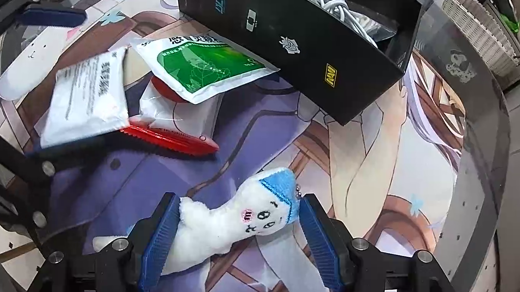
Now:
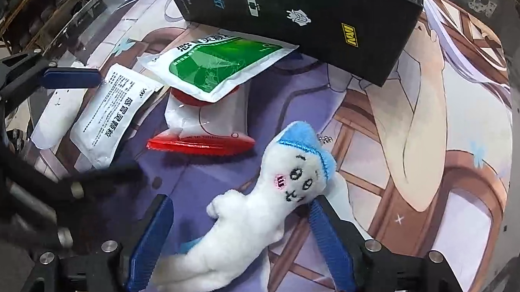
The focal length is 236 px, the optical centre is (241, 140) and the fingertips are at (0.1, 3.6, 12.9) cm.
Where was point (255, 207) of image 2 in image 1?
[216, 226]
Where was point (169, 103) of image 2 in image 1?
[147, 90]
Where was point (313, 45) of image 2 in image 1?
[294, 73]
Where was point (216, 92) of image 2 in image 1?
[198, 94]
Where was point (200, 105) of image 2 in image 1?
[178, 101]
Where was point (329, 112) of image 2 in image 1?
[290, 137]
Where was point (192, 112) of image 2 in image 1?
[167, 105]
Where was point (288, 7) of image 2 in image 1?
[283, 33]
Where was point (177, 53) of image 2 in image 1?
[168, 44]
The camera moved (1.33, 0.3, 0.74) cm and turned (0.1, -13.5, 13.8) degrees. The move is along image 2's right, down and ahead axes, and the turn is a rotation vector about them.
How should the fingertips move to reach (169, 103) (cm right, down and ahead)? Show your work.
Match in image 1: (147, 90)
Lens distortion: too large to triangulate
Depth ~ 13.9 cm
Right of the camera ~ -4.4 cm
Down from the camera ~ -2.3 cm
From the fingertips = (right, down, depth) - fingertips = (-4.4, -2.3, 13.9) - (0.1, 3.6, 12.9) = (-4.5, -5.9, 1.0) cm
Between the fingers? no
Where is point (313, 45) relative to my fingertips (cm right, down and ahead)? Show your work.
Match in image 1: (294, 73)
Lens distortion: too large to triangulate
Depth ~ 13.9 cm
Right of the camera ~ 4.7 cm
Down from the camera ~ -6.2 cm
From the fingertips = (right, down, depth) - fingertips = (4.7, -6.2, 13.9) - (0.1, 3.6, 12.9) = (4.6, -9.8, 1.0) cm
Between the fingers? no
